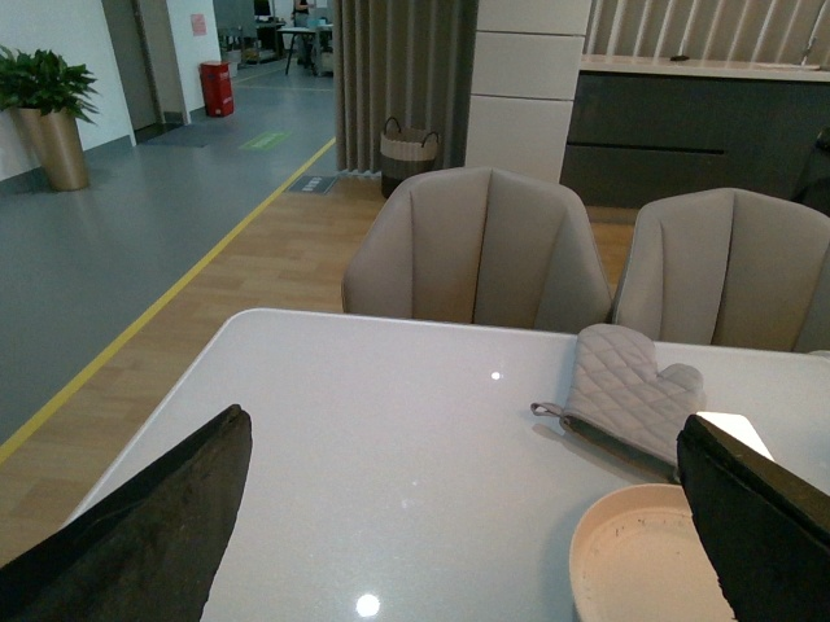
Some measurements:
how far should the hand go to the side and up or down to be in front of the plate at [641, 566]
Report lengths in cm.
right 18.7, then down 33.7
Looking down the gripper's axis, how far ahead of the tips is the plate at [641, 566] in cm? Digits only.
19.7
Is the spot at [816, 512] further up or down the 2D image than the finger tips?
down
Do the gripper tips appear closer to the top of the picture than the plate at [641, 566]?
yes
